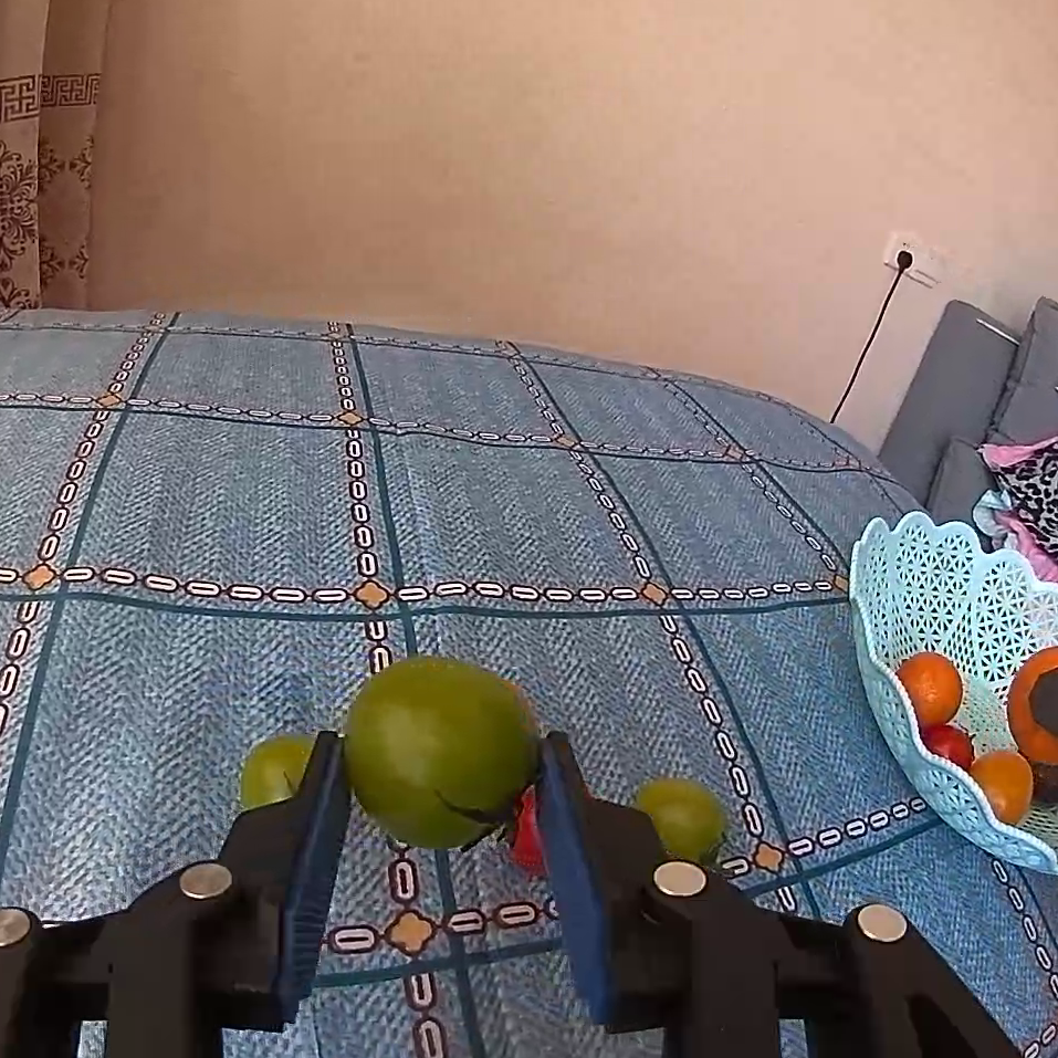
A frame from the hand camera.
* **gripper opening for the green fruit at <441, 739>:** 3.4 cm
* **the green tomato at <275, 764> distance from viewpoint:** 17.4 cm
* **distance the green tomato at <275, 764> to the orange at <932, 684>:** 26.4 cm
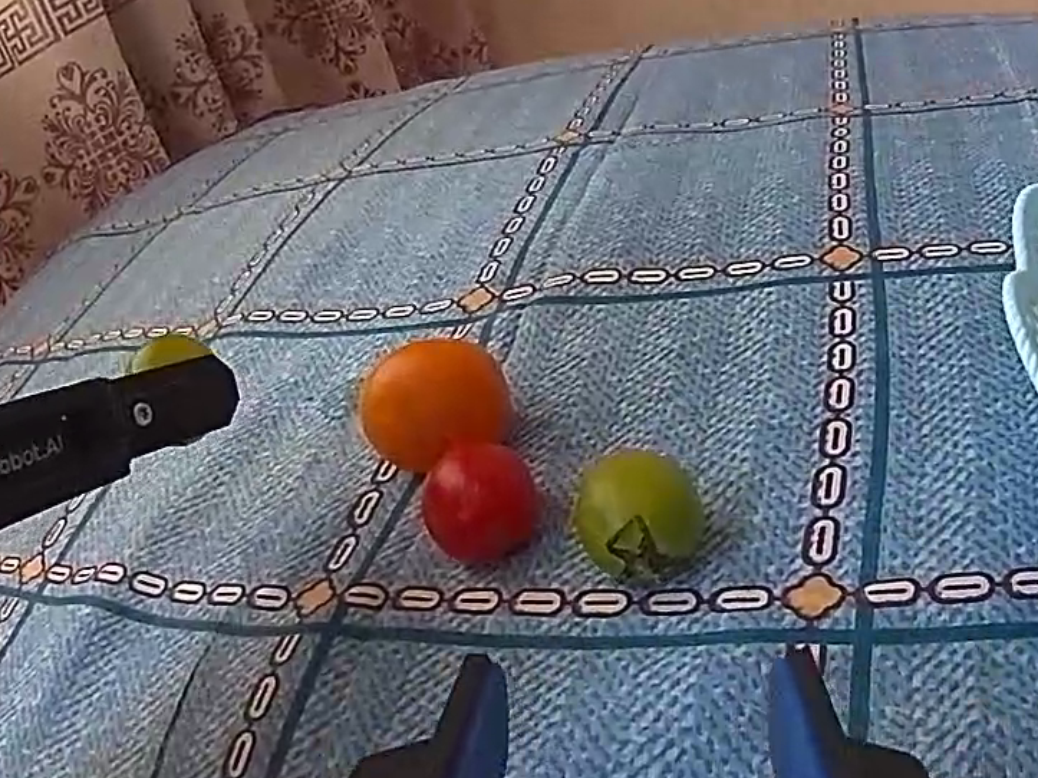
* **gripper opening for the small red tomato at <483, 505>:** 2.9 cm
* **the small red tomato at <483, 505> distance from viewpoint:** 20.8 cm
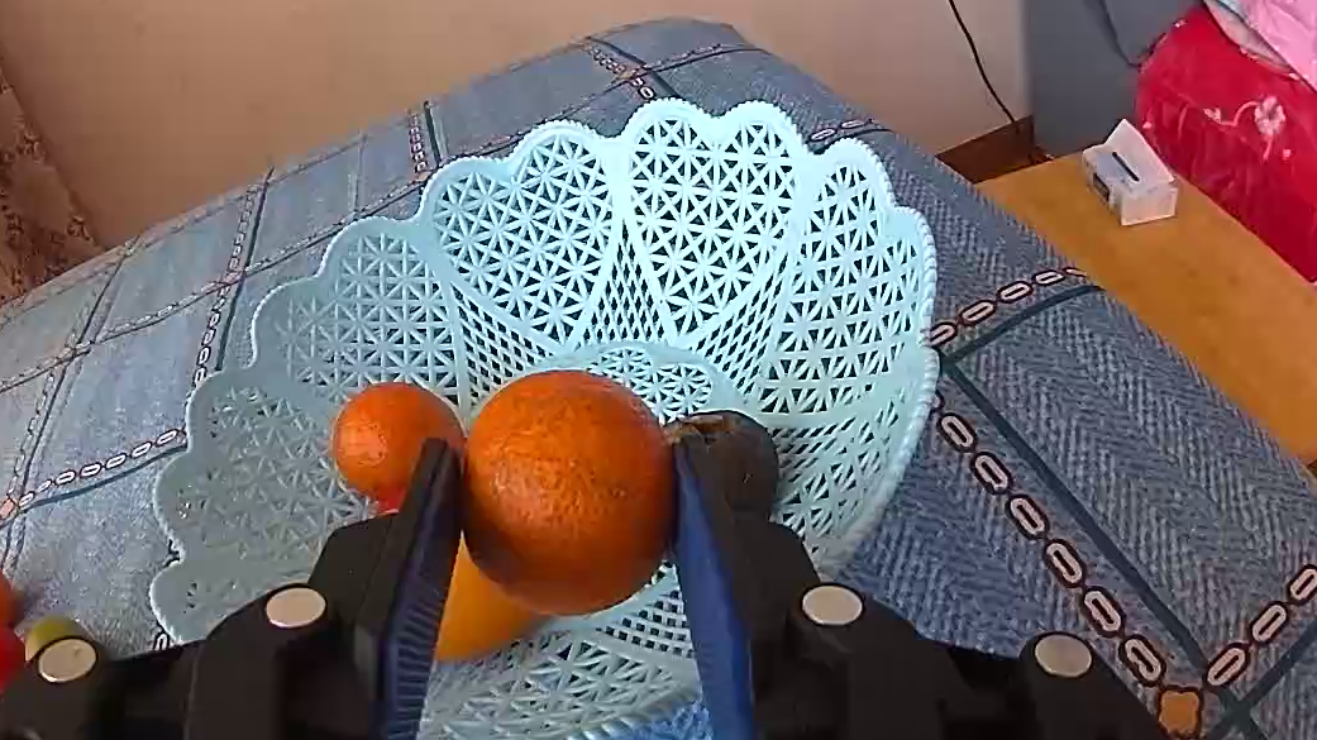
* **gripper opening for the orange at <567, 462>:** 3.1 cm
* **the orange at <567, 462> distance from viewpoint:** 11.0 cm
